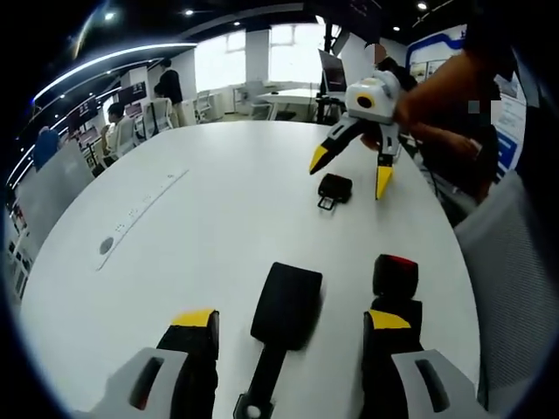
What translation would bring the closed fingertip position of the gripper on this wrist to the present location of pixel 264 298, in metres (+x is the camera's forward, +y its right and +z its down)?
(0.029, -0.023, 0.005)

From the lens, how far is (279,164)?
0.371 metres

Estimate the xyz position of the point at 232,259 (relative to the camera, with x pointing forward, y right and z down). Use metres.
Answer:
(0.206, -0.064, 0.043)

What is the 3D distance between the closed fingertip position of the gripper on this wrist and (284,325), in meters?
0.029

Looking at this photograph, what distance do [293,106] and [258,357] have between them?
2783 millimetres

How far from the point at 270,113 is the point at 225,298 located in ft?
7.261

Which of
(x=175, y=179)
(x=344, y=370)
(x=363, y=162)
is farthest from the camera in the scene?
(x=363, y=162)

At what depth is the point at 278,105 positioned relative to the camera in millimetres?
1875

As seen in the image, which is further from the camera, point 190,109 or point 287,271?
point 190,109

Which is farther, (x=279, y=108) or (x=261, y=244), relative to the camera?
(x=279, y=108)

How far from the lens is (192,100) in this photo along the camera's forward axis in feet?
8.697

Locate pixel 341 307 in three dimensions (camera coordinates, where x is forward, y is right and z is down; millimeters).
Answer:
(165, 53, 85)

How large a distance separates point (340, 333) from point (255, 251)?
0.131m

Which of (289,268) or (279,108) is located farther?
(279,108)

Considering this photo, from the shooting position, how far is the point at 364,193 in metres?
0.303

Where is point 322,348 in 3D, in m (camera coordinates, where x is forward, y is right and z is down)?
(0.136, 0.031, 0.113)

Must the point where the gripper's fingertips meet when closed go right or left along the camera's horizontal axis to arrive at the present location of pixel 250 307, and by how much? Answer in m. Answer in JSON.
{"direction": "left", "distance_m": 0.040}

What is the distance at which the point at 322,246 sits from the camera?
0.221m

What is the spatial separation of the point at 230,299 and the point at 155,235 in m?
0.165

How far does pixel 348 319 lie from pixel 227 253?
0.154 meters

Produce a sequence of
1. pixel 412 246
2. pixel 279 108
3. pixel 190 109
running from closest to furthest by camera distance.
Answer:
pixel 412 246 → pixel 279 108 → pixel 190 109

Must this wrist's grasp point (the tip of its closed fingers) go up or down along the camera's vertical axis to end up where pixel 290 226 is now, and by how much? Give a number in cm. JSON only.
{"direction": "up", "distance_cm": 5.4}

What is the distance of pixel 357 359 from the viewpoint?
0.412ft

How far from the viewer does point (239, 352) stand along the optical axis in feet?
0.433

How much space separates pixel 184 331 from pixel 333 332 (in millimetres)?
130

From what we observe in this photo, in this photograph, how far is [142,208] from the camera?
10.78 inches

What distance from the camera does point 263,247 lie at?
21.9 centimetres
